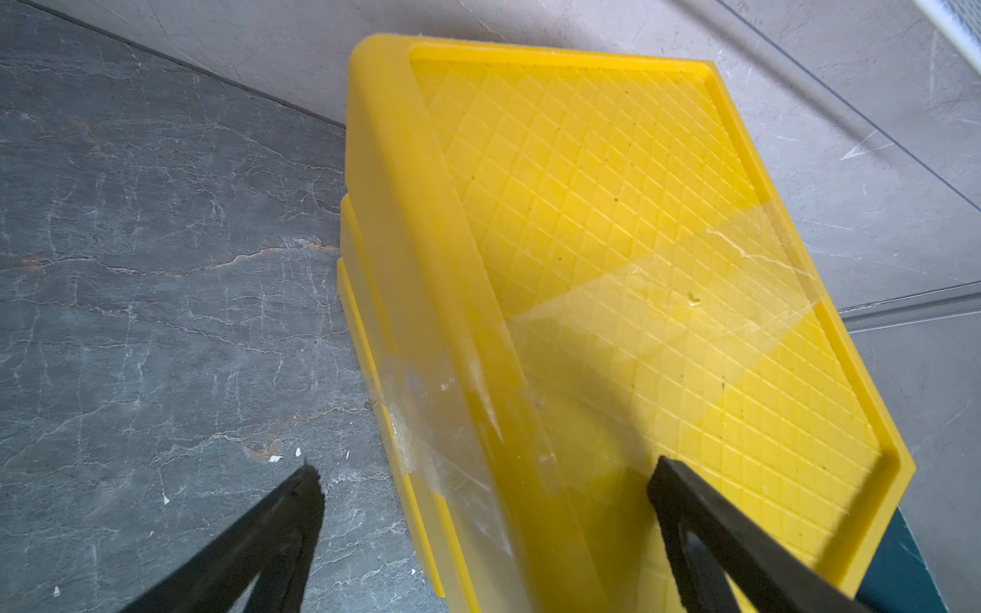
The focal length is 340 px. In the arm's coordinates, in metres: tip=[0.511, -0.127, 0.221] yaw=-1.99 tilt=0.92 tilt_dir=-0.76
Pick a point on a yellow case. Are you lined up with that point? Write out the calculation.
Yellow case: at (590, 311)
Spot straight below the gripper: (489, 487)
Gap right in the image ≈ 0.024 m
Gap up in the image ≈ 0.046 m
Image right, in the arm's axes = (cos(yaw), sin(yaw)) = (cos(-1.99), sin(-1.99)) = (-0.407, -0.913)
Image up, in the arm's axes = (-sin(yaw), cos(yaw)) = (0.913, -0.407)
Move = gap right * image right + gap up * image up = 0.024 * (-0.407, -0.913) + 0.046 * (0.913, -0.407) = (0.032, -0.041) m
Goal = tip + move = (0.511, -0.127) + (0.032, -0.041) = (0.543, -0.168) m
Length of the move = sqrt(0.032^2 + (-0.041)^2) = 0.052 m
Lined up (within 0.02 m)? 0.052 >= 0.02, so no
